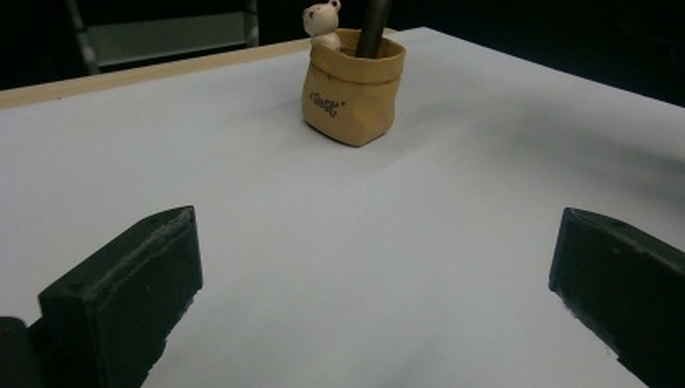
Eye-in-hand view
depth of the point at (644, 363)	6.8cm.
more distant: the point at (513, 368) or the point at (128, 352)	The point at (513, 368).
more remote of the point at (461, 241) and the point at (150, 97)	The point at (150, 97).
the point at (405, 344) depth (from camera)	17.3cm.
